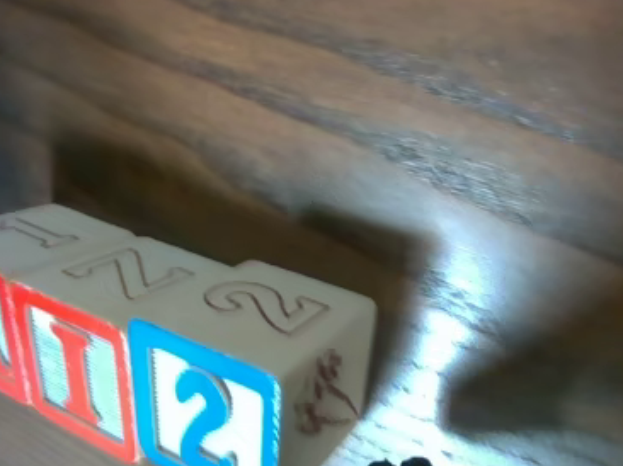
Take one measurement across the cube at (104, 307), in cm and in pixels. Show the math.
Physical size ≈ 3.9 cm
Edges: (51, 420), (137, 239)
Apparent size = √((137 − 51)² + (420 − 239)²) = 200 px
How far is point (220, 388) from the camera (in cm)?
8.2
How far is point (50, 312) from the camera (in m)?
0.093
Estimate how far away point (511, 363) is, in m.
0.094
